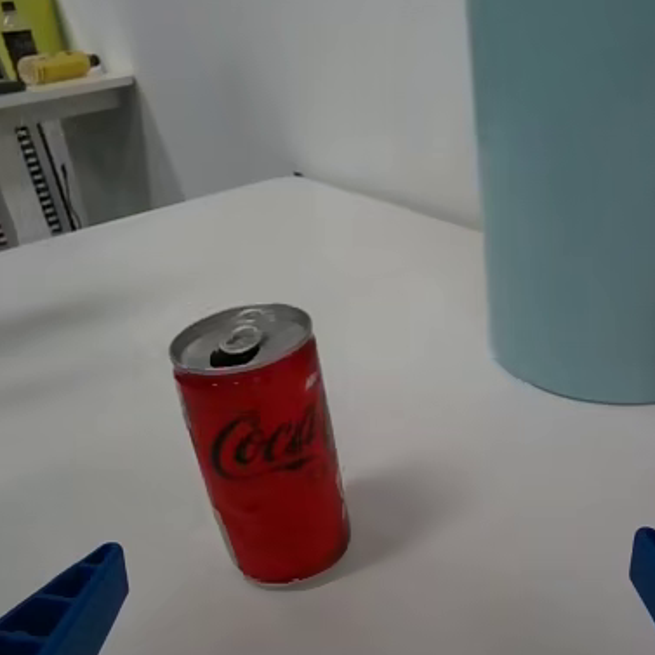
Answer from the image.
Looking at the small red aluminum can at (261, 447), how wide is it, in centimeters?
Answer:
approximately 5.1 centimeters
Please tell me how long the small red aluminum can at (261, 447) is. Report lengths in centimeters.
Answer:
approximately 11.1 centimeters
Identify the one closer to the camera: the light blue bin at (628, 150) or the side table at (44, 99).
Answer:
the light blue bin
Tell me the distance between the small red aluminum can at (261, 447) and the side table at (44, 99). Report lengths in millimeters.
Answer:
approximately 1459 millimeters
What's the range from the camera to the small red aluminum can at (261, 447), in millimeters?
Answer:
approximately 239 millimeters
